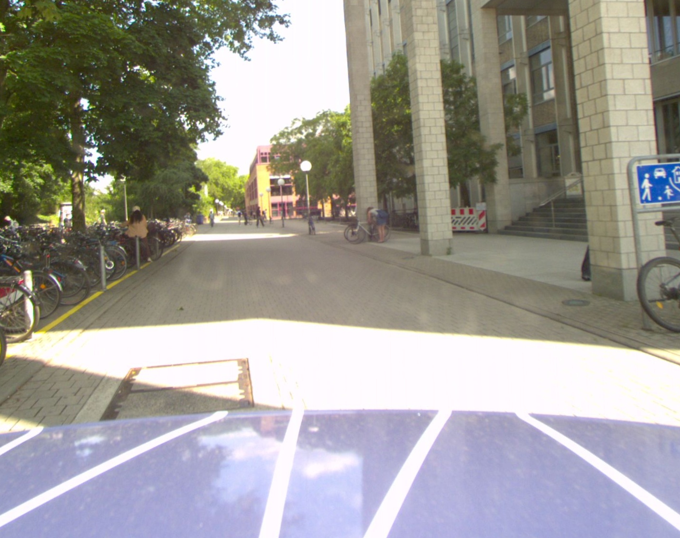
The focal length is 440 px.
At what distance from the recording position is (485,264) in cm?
1036

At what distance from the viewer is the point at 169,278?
32.8ft

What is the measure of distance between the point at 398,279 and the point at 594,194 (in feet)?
13.2

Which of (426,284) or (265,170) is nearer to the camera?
(426,284)

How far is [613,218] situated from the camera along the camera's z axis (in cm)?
575

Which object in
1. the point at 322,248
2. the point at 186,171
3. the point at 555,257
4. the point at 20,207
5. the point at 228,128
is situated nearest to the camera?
the point at 555,257

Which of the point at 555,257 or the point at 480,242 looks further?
the point at 480,242

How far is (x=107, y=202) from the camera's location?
1604 inches

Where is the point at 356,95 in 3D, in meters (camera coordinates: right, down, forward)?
(0.58, -6.40, 15.39)

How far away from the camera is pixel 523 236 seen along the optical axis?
16.1m

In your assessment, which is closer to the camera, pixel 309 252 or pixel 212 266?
pixel 212 266

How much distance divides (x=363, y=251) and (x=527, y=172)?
1407cm

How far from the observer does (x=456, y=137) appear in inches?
687

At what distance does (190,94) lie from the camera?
33.0ft

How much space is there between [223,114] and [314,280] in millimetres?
10231

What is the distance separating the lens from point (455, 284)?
328 inches

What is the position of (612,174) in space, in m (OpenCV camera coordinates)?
(3.38, -1.20, 5.68)

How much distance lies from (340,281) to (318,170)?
30.0m

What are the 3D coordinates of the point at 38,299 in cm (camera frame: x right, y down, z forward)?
(-406, 42, 564)

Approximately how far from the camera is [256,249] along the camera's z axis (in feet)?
55.7

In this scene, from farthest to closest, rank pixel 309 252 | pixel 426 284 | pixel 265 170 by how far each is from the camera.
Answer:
pixel 265 170
pixel 309 252
pixel 426 284

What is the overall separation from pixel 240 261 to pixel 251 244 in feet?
20.8

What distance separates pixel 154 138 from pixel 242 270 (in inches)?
158
